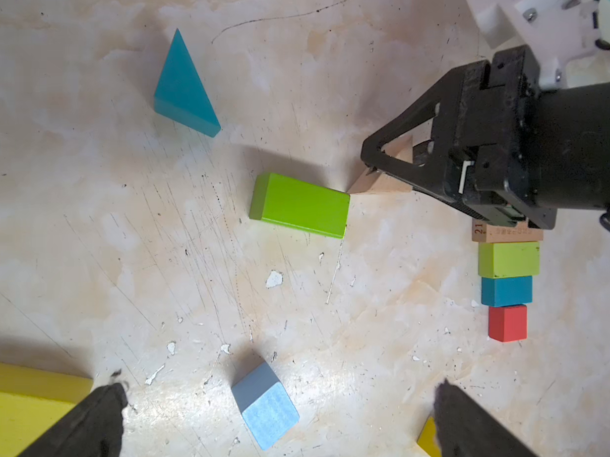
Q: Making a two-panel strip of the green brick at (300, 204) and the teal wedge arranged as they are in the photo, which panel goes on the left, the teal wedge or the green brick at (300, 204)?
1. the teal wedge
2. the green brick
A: 1
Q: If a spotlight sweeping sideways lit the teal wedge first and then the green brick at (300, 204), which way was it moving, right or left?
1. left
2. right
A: 2
